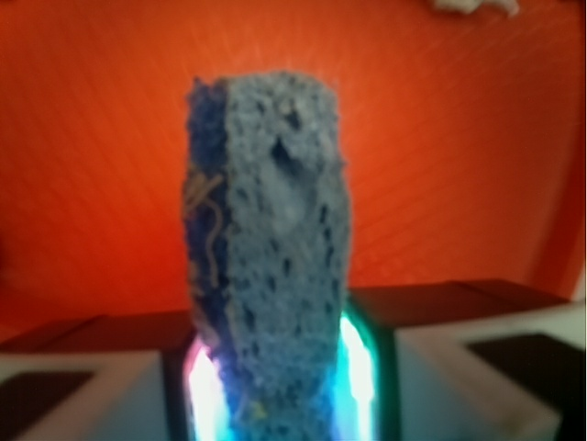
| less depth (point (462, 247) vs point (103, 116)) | Point (103, 116). |
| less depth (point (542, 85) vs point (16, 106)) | Point (16, 106). |
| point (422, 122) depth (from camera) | 126 mm. |
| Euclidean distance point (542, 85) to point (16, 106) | 226 mm. |
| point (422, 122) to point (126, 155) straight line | 121 mm. |
